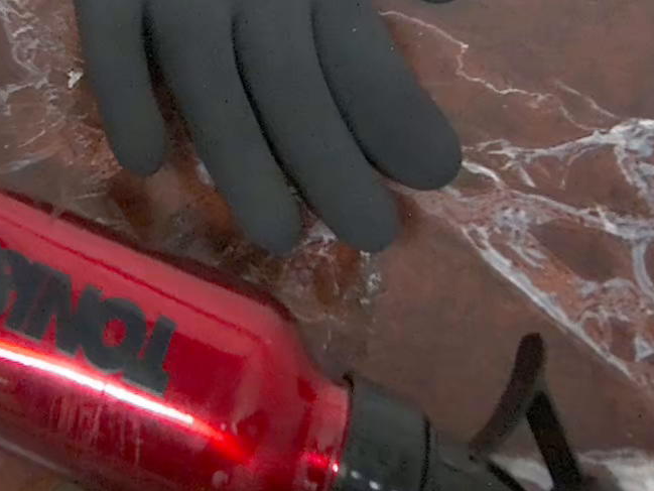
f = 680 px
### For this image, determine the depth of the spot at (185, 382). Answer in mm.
129

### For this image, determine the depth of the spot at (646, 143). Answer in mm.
249

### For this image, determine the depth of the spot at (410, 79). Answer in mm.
207

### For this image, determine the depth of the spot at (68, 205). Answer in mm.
183

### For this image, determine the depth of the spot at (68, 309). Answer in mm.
125

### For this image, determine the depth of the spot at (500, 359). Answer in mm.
198

